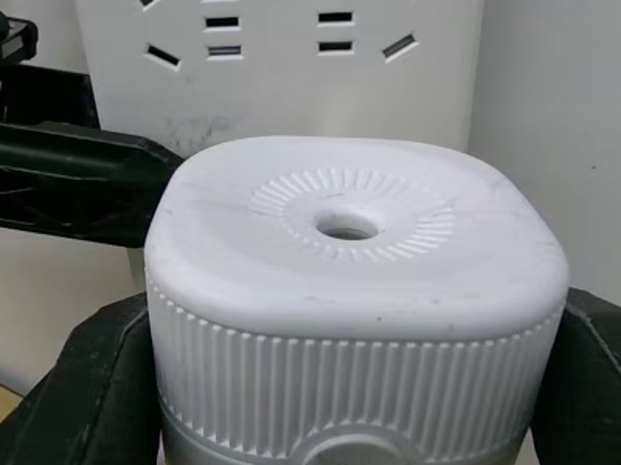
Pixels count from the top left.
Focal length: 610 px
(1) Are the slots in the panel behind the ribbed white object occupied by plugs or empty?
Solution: The visible slots are empty.
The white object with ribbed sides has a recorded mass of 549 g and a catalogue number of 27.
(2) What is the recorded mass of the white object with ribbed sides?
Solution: 549 g
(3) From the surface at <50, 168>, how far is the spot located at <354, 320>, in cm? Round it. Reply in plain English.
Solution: Between the surface at <50, 168> and the spot located at <354, 320>, the distance is 8 centimeters.
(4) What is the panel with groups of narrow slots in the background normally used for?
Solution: It is normally used for plugging in electrical devices to supply them with power.
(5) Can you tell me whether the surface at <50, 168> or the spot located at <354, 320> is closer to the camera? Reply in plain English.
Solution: Comparing the surface at <50, 168> and the spot located at <354, 320>, the smaller distance from the camera belongs to the spot located at <354, 320>.
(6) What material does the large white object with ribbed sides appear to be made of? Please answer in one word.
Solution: Plastic
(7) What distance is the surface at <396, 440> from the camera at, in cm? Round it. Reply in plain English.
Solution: From where the picture was taken, the surface at <396, 440> is about 7 centimeters away.
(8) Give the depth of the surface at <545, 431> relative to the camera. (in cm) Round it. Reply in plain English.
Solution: The estimated depth of the surface at <545, 431> from the camera is 9 centimeters.
